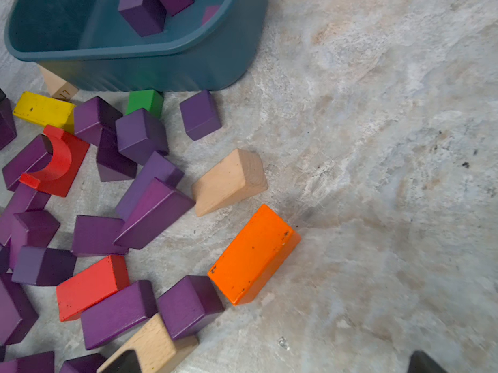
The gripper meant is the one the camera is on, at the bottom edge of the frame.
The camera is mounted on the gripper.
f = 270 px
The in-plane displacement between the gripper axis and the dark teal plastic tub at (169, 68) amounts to 95 mm to the left and 85 mm up.
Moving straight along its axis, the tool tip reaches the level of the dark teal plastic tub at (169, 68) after 194 mm.
